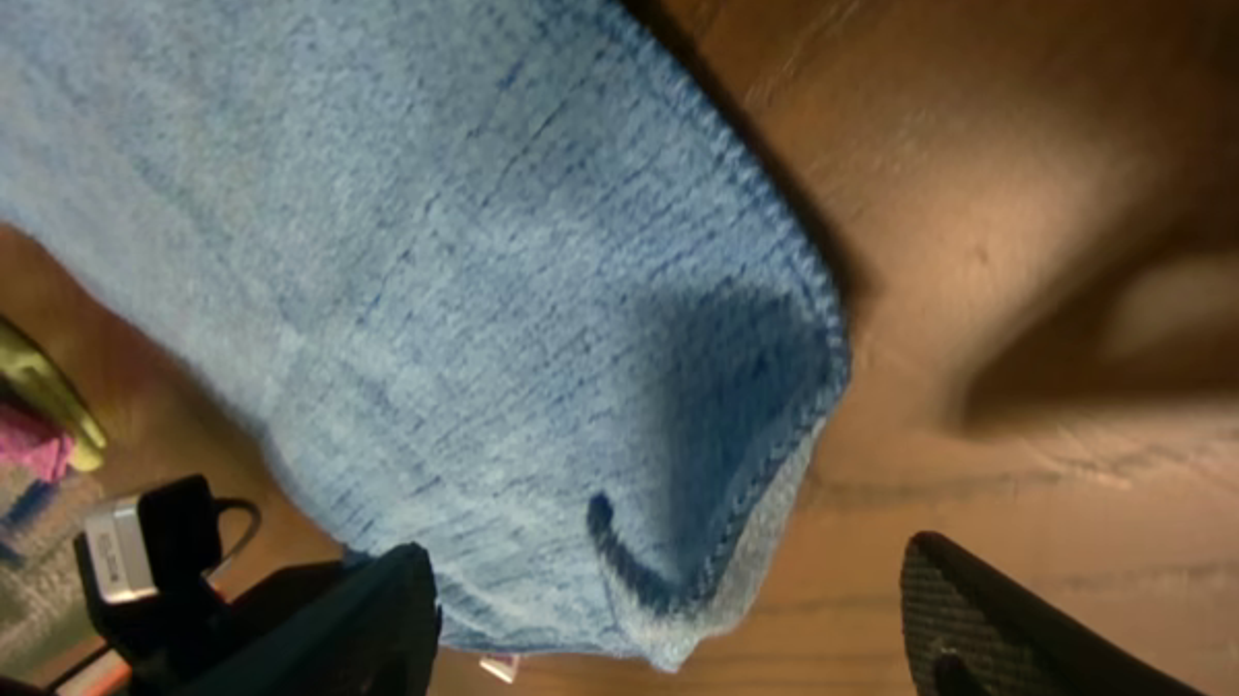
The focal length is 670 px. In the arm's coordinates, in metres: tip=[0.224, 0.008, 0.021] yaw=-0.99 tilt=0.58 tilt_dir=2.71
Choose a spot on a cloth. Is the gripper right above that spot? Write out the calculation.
Cloth: at (393, 180)
Where the gripper would land: (729, 465)
Gap right in the image ≈ -0.076 m
Gap up in the image ≈ 0.028 m
Image right, in the arm's axes = (cos(yaw), sin(yaw)) = (cos(-0.99), sin(-0.99)) = (0.549, -0.836)
Image up, in the arm's axes = (-sin(yaw), cos(yaw)) = (0.836, 0.549)
Move = gap right × image right + gap up × image up = -0.076 × (0.549, -0.836) + 0.028 × (0.836, 0.549) = (-0.018, 0.079) m
Goal = tip + move = (0.224, 0.008) + (-0.018, 0.079) = (0.206, 0.087) m
Length of the move = √((-0.018)² + 0.079²) = 0.081 m
Lined up (within 0.02 m)? 0.081 ≥ 0.02, so no
